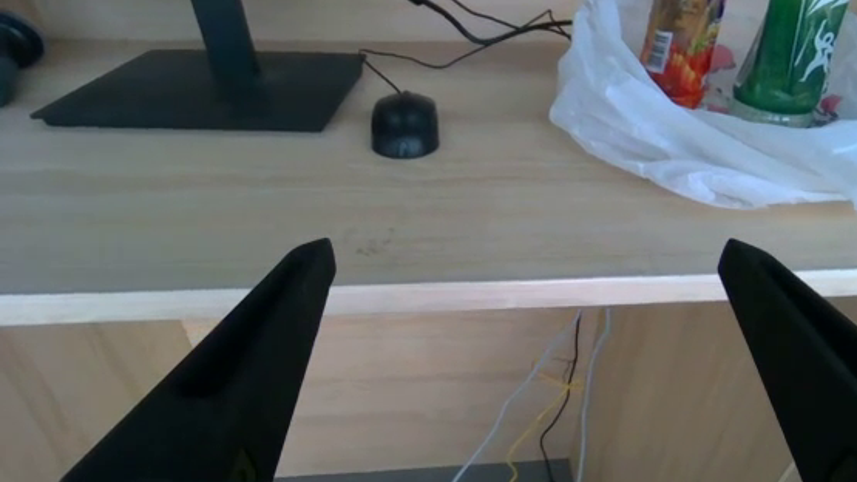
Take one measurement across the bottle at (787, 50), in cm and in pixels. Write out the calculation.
Physical size ≈ 5.9 cm
Endpoints: (755, 41), (829, 62)
Size in pixels = √((829 - 755)² + (62 - 41)²) = 77 px
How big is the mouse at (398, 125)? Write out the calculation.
Physical size ≈ 4.7 cm
Endpoints: (372, 125), (437, 125)
Size in pixels = 437 - 372 = 65 px
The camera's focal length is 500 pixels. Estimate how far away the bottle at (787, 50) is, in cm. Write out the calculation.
Distance = focal length · physical size / size in pixels = 500 · 5.9 / 77 = 38.3 cm
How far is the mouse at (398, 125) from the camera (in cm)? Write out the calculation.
Distance = focal length · physical size / size in pixels = 500 · 4.7 / 65 = 36.2 cm
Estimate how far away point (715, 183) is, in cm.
31.0
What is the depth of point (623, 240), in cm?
28.2
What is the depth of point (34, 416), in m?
0.564
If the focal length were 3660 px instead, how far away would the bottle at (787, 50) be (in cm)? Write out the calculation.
Distance = focal length · physical size / size in pixels = 3660 · 5.9 / 77 = 280.4 cm
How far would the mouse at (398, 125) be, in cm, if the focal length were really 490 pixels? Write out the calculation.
Distance = focal length · physical size / size in pixels = 490 · 4.7 / 65 = 35.4 cm
